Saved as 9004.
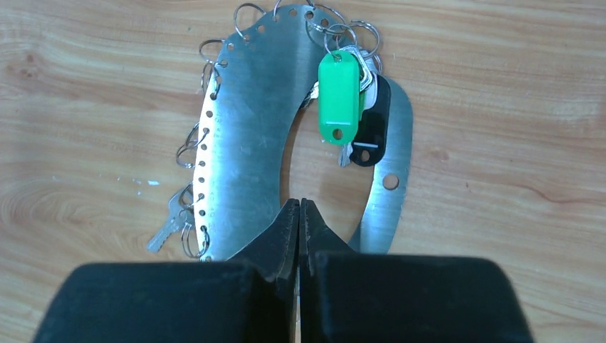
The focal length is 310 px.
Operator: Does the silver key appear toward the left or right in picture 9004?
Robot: left
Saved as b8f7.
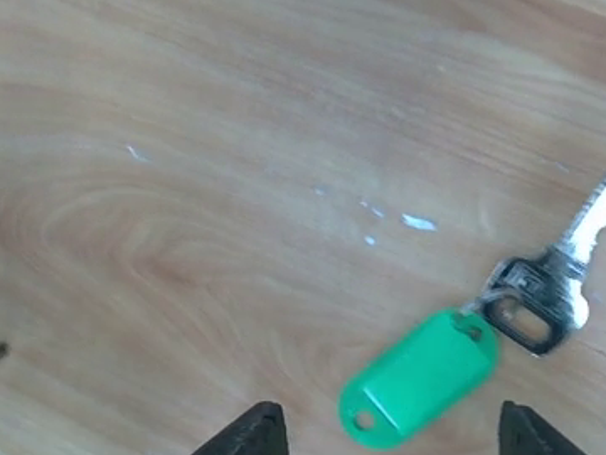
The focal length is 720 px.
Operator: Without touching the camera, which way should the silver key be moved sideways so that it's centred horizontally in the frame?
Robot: left
